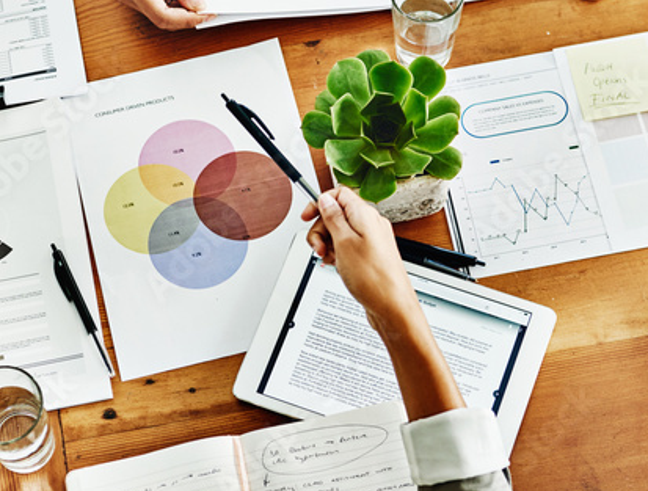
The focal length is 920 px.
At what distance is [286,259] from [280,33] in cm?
31

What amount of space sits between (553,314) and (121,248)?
0.50m

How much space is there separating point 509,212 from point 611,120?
0.59ft

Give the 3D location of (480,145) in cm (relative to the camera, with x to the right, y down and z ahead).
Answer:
(19, -12, 110)

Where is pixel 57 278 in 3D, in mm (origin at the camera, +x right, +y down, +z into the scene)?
(-302, 38, 1066)

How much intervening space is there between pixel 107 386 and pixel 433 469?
1.25 ft

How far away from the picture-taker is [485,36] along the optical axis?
1154mm

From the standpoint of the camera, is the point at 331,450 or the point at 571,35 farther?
the point at 571,35

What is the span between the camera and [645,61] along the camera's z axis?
1.12 metres

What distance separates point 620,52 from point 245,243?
0.52 meters

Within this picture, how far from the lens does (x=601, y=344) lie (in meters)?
1.00

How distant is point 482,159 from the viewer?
1.10 metres

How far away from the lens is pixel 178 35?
118 centimetres

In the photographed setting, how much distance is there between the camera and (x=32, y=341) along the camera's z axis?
1.05 metres

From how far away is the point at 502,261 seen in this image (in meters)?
1.05

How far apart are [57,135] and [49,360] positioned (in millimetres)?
277

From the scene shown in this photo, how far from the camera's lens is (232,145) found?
43.9 inches

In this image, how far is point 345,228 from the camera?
3.13 feet

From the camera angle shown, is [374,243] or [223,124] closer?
[374,243]

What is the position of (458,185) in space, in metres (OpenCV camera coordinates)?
(0.16, -0.07, 1.09)
